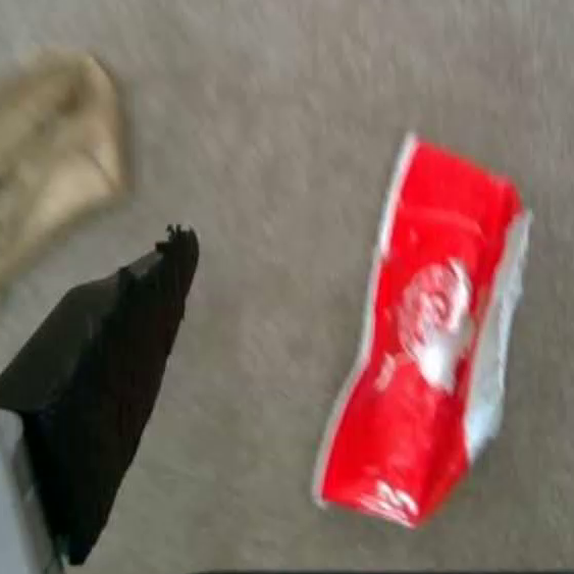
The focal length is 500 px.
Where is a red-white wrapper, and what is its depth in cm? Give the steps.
Location: (420, 403)
Edges: (364, 319), (505, 356)
Span in the image = √((505 - 364)² + (356 - 319)²) = 146 px
Real span ≈ 7.2 cm
Distance = focal length · real span / span in the image = 500 · 7.2 / 146 = 24.7 cm
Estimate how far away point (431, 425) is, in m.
0.236
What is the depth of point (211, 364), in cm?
27.8
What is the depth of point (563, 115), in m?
0.314
